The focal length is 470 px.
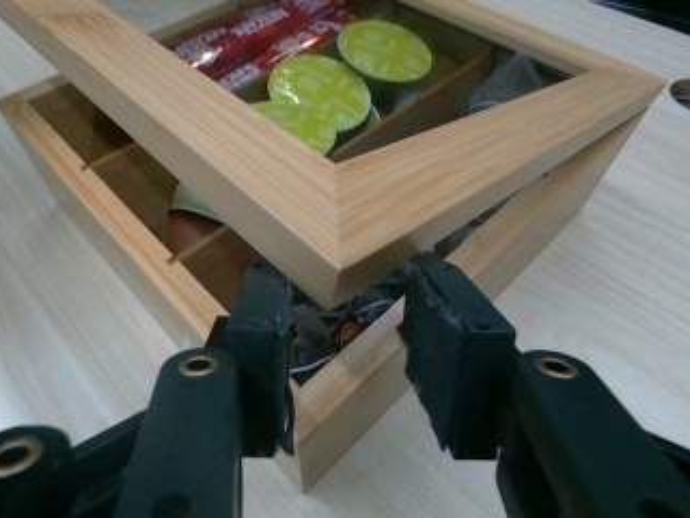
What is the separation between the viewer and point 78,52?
129mm

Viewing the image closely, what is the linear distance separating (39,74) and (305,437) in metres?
0.385

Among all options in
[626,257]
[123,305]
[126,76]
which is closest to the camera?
[126,76]

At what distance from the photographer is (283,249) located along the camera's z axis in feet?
0.276

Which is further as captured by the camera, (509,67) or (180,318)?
(509,67)

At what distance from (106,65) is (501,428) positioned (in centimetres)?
12.9

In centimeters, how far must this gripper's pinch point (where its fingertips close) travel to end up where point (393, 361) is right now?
5.4

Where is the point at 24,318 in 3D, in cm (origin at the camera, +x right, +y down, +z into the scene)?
(-16.7, 3.1, 23.1)

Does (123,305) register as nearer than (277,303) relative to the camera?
No

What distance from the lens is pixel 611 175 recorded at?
317 mm

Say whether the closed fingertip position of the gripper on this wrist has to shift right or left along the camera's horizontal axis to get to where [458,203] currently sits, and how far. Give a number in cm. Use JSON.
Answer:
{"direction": "right", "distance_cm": 2.3}

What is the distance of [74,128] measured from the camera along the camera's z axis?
9.76 inches

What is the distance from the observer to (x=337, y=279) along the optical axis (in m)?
0.077

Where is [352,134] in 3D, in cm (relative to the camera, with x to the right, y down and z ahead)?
(0.3, -6.3, 23.9)

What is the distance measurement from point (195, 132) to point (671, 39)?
0.484 metres

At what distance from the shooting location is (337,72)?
0.814 ft

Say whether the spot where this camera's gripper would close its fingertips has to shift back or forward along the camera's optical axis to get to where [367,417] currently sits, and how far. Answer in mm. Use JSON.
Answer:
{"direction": "forward", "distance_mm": 75}

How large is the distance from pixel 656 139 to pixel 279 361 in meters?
0.366

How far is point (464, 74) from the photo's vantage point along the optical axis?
0.247 m

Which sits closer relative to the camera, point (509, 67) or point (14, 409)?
point (14, 409)

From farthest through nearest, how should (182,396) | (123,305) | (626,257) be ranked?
1. (626,257)
2. (123,305)
3. (182,396)

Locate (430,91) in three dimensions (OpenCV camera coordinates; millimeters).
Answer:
(41, -82, 234)

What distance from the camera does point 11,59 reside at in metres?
0.373

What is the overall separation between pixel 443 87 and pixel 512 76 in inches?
1.44

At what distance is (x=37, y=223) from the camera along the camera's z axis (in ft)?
0.881

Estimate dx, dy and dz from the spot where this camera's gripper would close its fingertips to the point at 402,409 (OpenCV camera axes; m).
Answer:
(0.026, 0.062, 0.103)

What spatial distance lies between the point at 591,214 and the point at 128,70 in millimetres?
270
